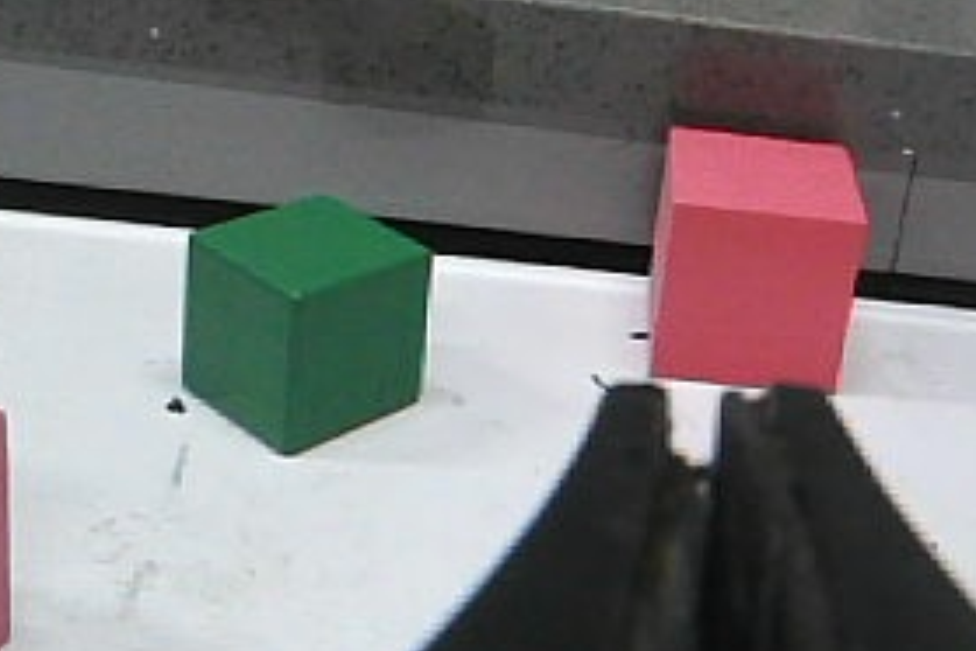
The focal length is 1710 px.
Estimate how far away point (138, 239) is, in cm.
56.8
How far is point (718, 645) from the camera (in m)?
0.107
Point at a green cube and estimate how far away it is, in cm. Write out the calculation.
Position in the image: (306, 299)
Endpoints: (300, 450), (312, 198)
Apparent size = √((312 - 300)² + (450 - 198)²) = 252 px
Actual size ≈ 7.2 cm
Distance from the camera = focal length · actual size / apparent size = 1710 · 7.2 / 252 = 48.9 cm
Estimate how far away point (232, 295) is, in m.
0.463
